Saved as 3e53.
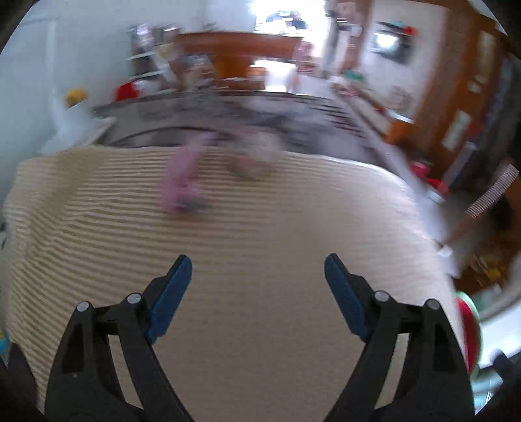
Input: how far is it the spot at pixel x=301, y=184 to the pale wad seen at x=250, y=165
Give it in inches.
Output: 3.0 inches
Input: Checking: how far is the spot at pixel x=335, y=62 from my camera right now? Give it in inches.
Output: 138.4 inches
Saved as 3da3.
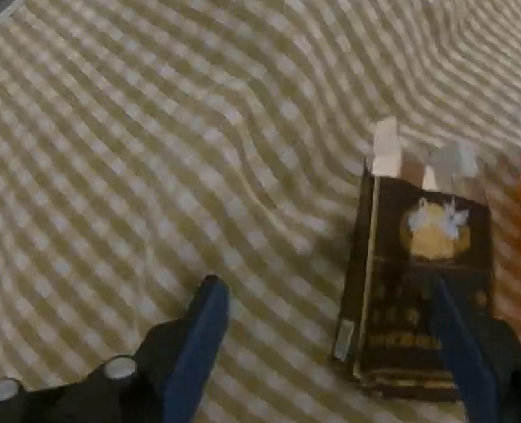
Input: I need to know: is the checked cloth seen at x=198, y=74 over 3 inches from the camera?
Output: Yes
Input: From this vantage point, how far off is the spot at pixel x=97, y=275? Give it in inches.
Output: 5.3 inches
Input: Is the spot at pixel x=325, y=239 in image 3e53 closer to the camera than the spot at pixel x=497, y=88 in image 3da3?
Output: No
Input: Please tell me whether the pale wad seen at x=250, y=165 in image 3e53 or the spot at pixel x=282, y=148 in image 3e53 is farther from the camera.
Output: The spot at pixel x=282, y=148 in image 3e53
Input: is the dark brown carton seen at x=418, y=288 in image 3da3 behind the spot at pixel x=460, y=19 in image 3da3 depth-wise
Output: No
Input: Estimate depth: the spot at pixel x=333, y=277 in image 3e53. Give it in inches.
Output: 3.7 inches
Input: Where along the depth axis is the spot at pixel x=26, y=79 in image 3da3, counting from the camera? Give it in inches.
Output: 6.6 inches
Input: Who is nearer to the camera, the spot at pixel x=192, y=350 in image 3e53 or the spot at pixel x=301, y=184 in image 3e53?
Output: The spot at pixel x=192, y=350 in image 3e53
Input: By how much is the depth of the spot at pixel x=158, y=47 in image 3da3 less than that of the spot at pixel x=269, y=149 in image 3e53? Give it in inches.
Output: 3.5 inches
